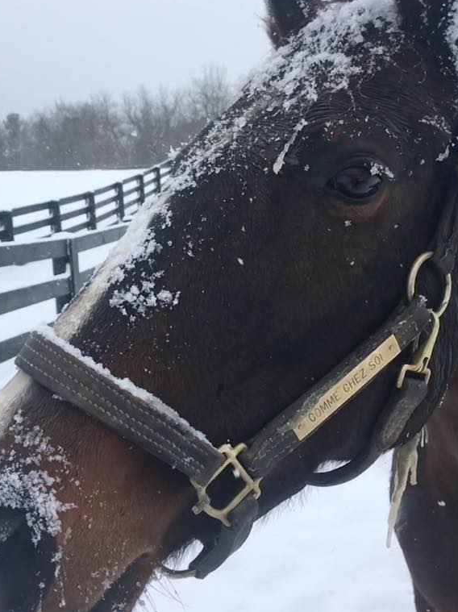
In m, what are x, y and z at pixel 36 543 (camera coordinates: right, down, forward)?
(-0.42, 0.52, 1.29)

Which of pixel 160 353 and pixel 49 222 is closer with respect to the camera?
pixel 160 353

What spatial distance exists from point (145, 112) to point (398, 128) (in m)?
34.5

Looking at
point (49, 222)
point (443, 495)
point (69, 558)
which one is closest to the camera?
point (69, 558)

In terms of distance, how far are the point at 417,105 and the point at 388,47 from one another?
0.61 feet

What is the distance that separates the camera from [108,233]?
9.44 m

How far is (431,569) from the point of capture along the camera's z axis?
230 centimetres

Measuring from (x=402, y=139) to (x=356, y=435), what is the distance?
29.6 inches

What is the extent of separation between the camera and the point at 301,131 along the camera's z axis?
1.41 metres

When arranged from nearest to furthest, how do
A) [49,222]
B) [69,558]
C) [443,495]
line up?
[69,558]
[443,495]
[49,222]

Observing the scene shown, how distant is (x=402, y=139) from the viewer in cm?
145

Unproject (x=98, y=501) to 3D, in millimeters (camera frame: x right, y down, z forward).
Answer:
(-290, 434, 1324)

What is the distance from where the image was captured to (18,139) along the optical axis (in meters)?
56.4

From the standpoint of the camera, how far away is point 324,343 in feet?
4.75

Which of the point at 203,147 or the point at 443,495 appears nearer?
the point at 203,147

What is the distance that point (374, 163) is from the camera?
139 cm

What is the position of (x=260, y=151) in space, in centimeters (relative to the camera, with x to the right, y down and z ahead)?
(7, -37, 141)

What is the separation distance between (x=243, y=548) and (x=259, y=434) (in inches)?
126

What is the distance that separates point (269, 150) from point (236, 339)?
1.49 feet

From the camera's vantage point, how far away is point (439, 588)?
2294 millimetres

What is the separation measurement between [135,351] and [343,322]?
502mm

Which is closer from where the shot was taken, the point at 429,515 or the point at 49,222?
the point at 429,515

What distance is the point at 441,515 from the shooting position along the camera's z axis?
7.38 feet
